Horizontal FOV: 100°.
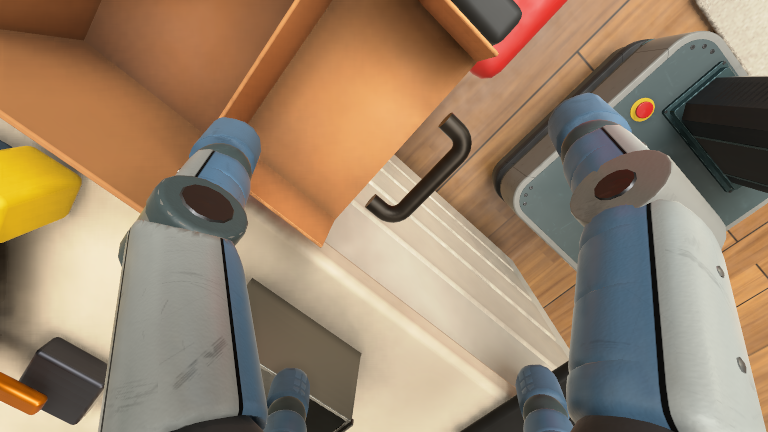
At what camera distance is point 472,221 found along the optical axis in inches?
41.88

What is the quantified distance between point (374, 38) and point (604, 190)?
14.7 centimetres

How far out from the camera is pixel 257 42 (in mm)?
186

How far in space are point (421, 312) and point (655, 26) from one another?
40.08 inches

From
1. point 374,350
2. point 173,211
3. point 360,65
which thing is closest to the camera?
point 173,211

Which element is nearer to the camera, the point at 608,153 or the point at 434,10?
the point at 608,153

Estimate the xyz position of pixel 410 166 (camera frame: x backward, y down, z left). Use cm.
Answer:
(-100.3, -15.3, -8.2)

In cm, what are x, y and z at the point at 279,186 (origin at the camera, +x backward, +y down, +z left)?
(-19.6, -1.8, 6.3)

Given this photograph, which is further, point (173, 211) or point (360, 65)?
point (360, 65)

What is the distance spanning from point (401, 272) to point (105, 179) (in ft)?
0.947

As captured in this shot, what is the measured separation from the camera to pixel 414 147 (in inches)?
38.62

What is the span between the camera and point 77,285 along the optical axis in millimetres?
260

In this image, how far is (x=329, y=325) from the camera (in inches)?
10.43

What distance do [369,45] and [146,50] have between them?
0.132 m

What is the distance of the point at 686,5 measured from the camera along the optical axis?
32.22 inches

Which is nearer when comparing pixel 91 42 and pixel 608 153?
pixel 608 153

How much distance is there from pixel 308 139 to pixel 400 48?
0.074 meters

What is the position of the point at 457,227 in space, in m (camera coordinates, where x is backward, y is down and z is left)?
(-0.770, 0.027, -0.174)

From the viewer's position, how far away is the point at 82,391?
10.93 inches

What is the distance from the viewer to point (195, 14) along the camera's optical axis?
18.2 centimetres

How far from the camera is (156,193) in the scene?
0.070 meters

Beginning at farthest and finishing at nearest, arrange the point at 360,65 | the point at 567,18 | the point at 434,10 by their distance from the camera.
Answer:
the point at 567,18
the point at 360,65
the point at 434,10

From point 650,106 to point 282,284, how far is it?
2.643 ft
